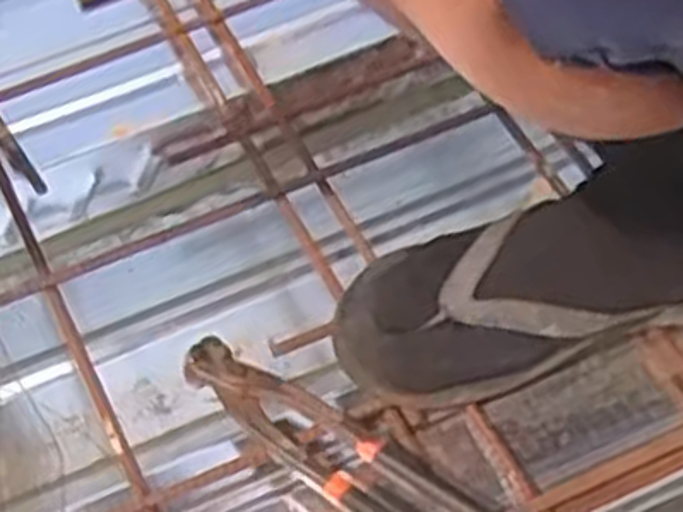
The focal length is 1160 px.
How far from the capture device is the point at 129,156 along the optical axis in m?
0.739

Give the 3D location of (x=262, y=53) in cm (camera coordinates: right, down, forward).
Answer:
(-5.2, -13.2, 76.8)

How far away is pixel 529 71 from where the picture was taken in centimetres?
36.2

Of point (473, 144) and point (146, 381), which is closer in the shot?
point (146, 381)

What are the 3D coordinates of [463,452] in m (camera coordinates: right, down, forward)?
(0.061, 0.101, 0.609)

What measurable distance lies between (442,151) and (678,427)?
0.241 meters

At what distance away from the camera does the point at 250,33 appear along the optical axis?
771 millimetres

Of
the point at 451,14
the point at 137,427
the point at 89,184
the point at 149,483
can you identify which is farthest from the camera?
the point at 89,184

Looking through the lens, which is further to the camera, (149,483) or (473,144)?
(473,144)

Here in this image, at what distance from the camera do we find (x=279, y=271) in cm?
71.4

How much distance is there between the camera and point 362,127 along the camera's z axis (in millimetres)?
781

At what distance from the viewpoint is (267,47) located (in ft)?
2.529

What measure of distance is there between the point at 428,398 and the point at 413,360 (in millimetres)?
21

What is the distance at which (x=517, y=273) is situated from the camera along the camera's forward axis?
62.1 centimetres

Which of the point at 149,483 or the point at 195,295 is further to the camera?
the point at 195,295

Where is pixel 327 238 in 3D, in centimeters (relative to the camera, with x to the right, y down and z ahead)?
(-0.9, -1.1, 73.7)

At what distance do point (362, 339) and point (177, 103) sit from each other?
236mm

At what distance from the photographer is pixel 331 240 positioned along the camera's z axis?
2.415ft

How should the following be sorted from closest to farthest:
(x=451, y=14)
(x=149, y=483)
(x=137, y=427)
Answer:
(x=451, y=14), (x=149, y=483), (x=137, y=427)

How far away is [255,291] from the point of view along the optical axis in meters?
0.705

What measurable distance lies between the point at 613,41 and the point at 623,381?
0.331 metres

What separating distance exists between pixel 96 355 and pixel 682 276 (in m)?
0.324

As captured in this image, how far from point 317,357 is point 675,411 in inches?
7.61
